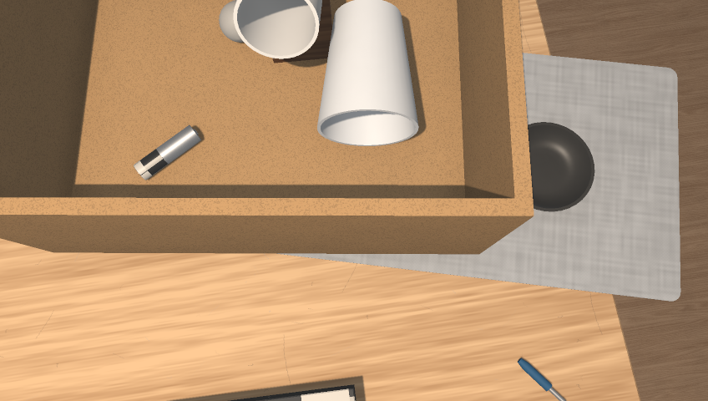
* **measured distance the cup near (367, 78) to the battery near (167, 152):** 0.205 m.
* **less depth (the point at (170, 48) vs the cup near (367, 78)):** The cup near (367, 78).
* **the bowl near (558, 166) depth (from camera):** 0.529 m.
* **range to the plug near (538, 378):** 0.481 m.
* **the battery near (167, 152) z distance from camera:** 0.522 m.
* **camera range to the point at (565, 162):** 0.530 m.
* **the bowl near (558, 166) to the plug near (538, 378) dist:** 0.196 m.
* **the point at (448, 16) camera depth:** 0.571 m.
